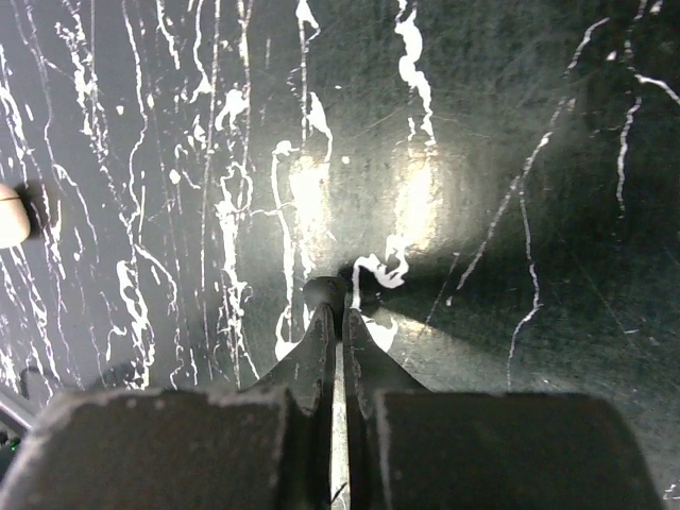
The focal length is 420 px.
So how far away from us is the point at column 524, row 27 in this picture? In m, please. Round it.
Maybe 0.11 m.

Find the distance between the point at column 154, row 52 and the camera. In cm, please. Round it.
Depth: 18 cm.

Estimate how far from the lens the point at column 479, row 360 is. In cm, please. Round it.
Its depth is about 14 cm.

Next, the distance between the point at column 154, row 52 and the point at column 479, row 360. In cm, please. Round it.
19 cm

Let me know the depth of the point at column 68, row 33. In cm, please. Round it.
Roughly 22 cm.

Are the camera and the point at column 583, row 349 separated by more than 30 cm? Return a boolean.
False

